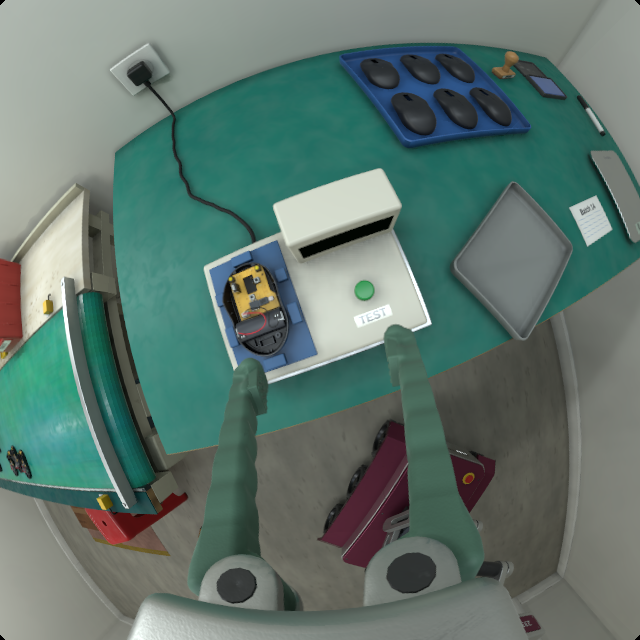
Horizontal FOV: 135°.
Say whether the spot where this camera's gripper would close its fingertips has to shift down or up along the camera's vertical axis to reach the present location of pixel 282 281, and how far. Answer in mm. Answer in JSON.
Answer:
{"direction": "up", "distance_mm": 67}

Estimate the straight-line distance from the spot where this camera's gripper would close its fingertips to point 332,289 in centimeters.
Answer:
13.1

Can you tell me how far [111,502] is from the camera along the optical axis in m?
0.36

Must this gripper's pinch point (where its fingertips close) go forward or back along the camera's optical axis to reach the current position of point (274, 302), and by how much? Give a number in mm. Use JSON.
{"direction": "forward", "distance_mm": 112}

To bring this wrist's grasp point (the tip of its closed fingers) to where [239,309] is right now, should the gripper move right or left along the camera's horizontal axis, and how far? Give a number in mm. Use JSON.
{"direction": "left", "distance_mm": 91}

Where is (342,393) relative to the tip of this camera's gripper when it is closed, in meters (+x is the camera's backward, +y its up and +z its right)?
(-0.159, -0.067, 0.026)

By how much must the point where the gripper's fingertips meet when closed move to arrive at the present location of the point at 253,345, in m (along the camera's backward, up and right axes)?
(-0.117, -0.002, -0.075)

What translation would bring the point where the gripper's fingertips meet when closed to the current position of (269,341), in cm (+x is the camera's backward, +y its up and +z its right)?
(-11.5, 0.3, -5.7)

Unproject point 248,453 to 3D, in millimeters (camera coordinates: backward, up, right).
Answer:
(-91, -50, -27)

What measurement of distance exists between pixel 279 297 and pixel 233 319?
2.26 inches

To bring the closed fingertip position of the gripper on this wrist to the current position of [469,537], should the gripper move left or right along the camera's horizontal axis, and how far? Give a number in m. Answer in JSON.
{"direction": "right", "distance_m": 0.028}

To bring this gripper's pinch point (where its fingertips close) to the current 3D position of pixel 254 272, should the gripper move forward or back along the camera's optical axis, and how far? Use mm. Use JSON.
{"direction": "forward", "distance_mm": 116}

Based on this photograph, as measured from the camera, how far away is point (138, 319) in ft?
1.20

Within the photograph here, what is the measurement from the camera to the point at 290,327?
28.7 cm

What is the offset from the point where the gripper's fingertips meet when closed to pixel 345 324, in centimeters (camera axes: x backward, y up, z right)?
(-11.4, 2.1, 2.4)

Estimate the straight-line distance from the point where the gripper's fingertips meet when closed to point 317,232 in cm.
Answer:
11.6

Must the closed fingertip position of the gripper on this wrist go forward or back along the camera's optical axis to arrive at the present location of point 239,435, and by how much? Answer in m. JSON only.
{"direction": "back", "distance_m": 0.075}

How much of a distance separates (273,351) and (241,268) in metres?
0.10

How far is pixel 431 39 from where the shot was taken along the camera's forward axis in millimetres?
342

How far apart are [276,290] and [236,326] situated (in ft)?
0.19
